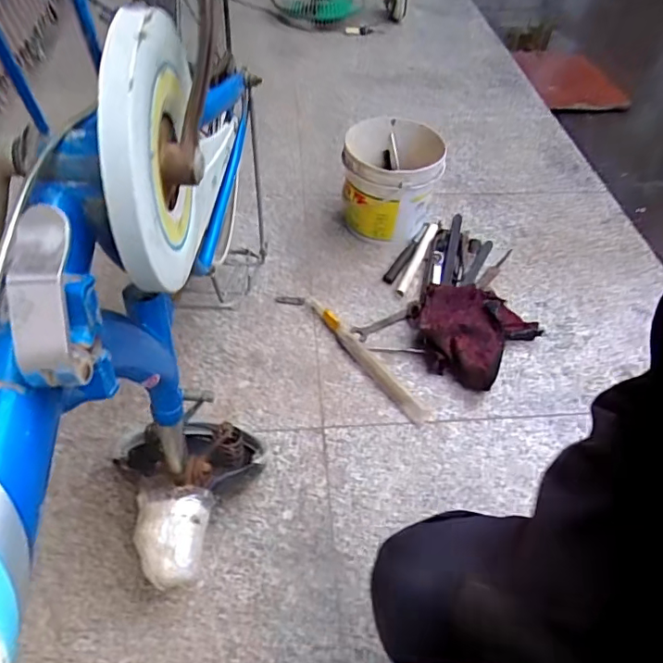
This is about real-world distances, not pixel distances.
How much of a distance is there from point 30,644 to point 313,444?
0.427m

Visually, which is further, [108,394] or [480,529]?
[480,529]

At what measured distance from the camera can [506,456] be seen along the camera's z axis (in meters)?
0.792

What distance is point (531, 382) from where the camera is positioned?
2.898 ft

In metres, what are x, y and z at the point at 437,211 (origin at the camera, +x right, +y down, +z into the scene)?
(0.230, -0.260, 1.122)

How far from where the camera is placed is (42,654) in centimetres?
60.8

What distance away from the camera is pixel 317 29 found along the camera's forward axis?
4.984 ft

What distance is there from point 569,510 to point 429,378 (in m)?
0.537

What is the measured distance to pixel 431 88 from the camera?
54.66 inches

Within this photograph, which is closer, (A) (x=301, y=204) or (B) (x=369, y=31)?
(A) (x=301, y=204)

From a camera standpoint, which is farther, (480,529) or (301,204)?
(301,204)

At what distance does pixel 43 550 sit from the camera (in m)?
0.681

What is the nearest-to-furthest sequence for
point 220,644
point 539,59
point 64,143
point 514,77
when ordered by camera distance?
point 64,143
point 220,644
point 514,77
point 539,59

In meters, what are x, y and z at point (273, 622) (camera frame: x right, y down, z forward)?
(-0.072, 0.362, 0.645)

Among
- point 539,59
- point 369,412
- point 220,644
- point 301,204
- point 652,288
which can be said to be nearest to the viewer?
point 220,644

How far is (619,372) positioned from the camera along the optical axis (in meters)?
0.894

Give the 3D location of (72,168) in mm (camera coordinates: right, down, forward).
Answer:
(-172, -109, 345)

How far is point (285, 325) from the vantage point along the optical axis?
0.948 meters

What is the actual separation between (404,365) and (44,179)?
0.660 meters

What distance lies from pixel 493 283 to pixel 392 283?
199mm

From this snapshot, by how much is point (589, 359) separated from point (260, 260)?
1.992 feet

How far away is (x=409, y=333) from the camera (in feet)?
3.092

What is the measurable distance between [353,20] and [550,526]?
1.478 meters
